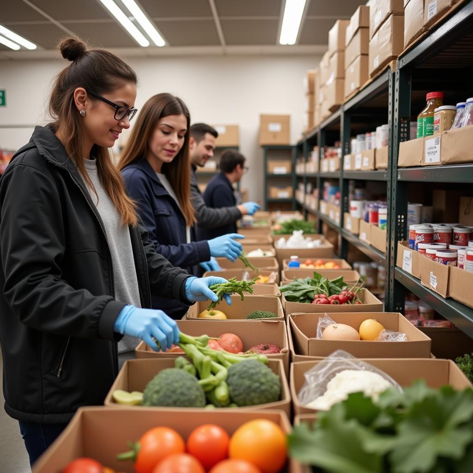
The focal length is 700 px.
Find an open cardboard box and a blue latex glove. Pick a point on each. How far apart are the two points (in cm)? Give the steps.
Open cardboard box: pixel (153, 366), depth ≈ 174.8 cm
Blue latex glove: pixel (148, 326), depth ≈ 171.6 cm
Gap across the image ≈ 10.4 cm
Depth gap = 174.8 - 171.6 = 3.2 cm
Straight-line distance = √(gap across the image² + depth gap²) = √(10.4² + 3.2²) = 10.9 cm
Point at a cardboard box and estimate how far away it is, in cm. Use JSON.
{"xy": [394, 370], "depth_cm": 174.5}
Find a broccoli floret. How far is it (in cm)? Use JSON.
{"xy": [174, 390], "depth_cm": 155.0}
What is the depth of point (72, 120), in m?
1.903
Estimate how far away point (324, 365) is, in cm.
174.5
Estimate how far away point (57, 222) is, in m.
1.786
